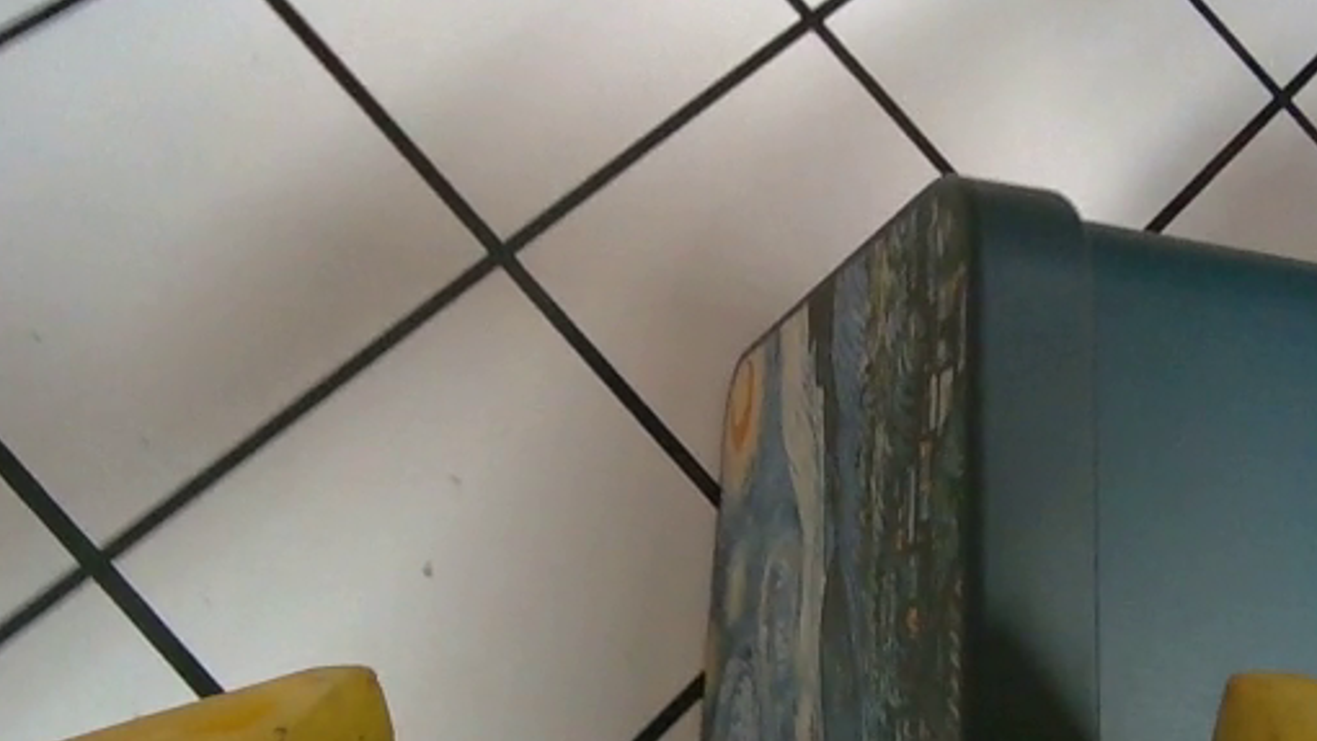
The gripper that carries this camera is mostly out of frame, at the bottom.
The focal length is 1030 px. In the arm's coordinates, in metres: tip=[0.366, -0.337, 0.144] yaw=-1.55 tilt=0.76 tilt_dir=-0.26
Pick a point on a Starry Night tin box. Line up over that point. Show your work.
Starry Night tin box: at (1258, 499)
Where the gripper would land: (634, 666)
Gap right in the picture ≈ 0.055 m
Gap up in the picture ≈ 0.022 m
Picture right, in the arm's axes = (cos(yaw), sin(yaw)) = (cos(-1.55), sin(-1.55)) = (0.021, -1.000)
Picture up, in the arm's axes = (-sin(yaw), cos(yaw)) = (1.000, 0.021)
Move = gap right * picture right + gap up * picture up = 0.055 * (0.021, -1.000) + 0.022 * (1.000, 0.021) = (0.023, -0.055) m
Goal = tip + move = (0.366, -0.337) + (0.023, -0.055) = (0.389, -0.392) m
Distance to move = sqrt(0.023^2 + (-0.055)^2) = 0.060 m
Already lined up (within 0.02 m)? 0.060 >= 0.02, so no
